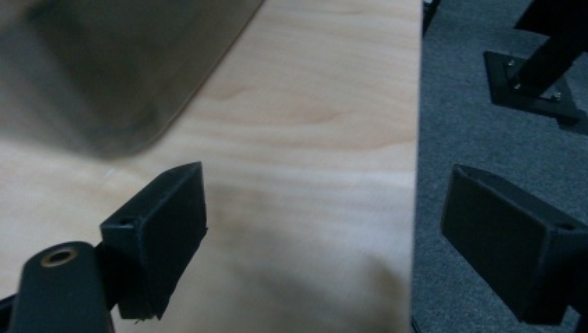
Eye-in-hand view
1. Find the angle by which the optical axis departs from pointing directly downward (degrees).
Approx. 32°.
